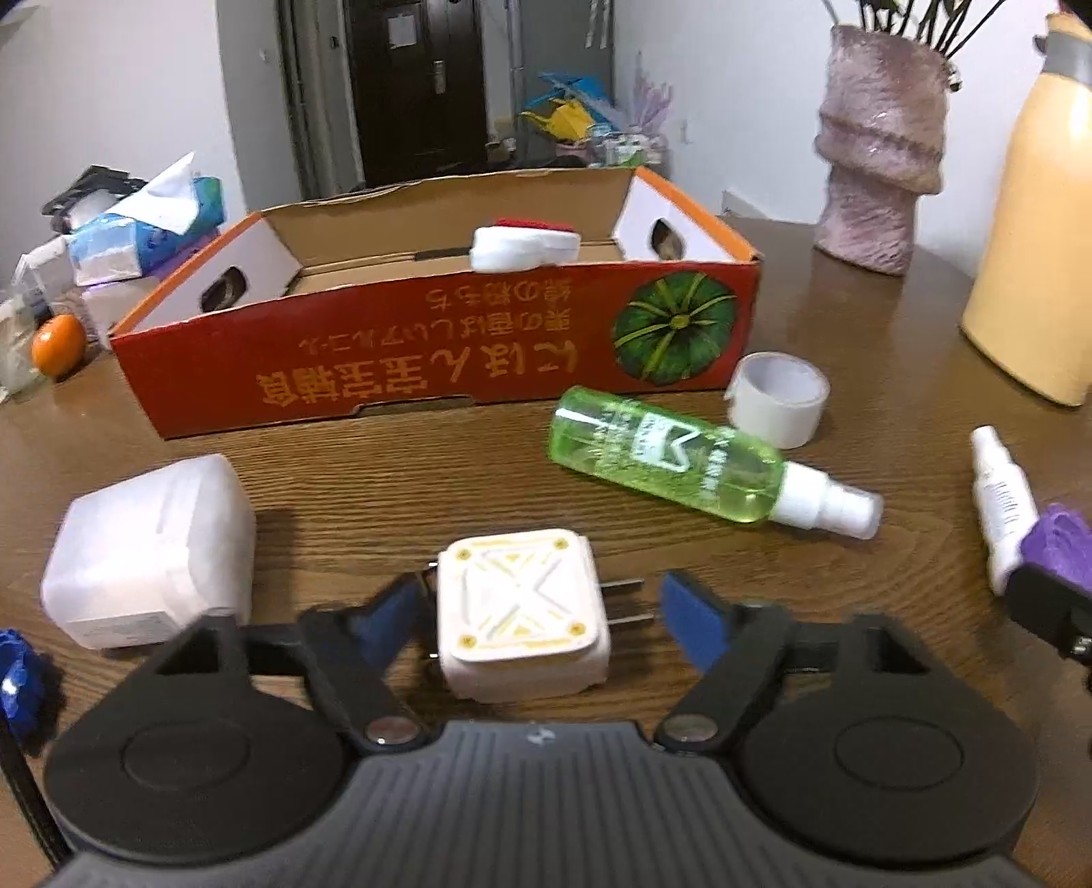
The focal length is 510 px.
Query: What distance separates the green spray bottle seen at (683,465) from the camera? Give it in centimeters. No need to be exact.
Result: 17
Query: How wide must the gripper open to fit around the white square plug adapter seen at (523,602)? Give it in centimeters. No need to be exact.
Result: 4
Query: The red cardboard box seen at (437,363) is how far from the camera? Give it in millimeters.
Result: 219
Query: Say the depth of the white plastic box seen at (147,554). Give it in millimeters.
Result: 126
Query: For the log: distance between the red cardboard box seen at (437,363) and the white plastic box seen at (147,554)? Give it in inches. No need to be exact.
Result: 6
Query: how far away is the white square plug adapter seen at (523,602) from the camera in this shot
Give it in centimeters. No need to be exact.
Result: 13
